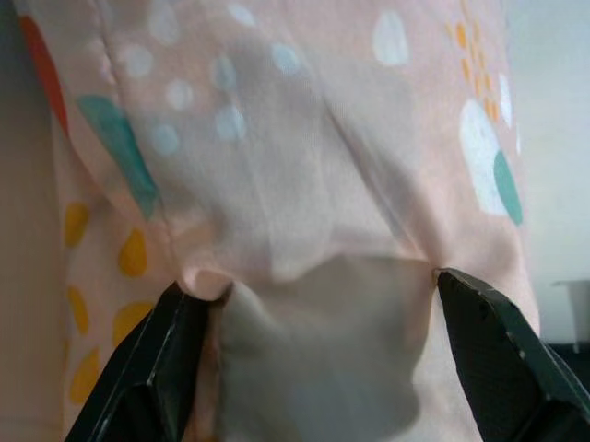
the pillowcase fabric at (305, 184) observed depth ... 3 inches.
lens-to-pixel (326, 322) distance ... 4 inches.
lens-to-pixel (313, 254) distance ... 4 inches.
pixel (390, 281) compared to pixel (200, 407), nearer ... Pixel (200, 407).
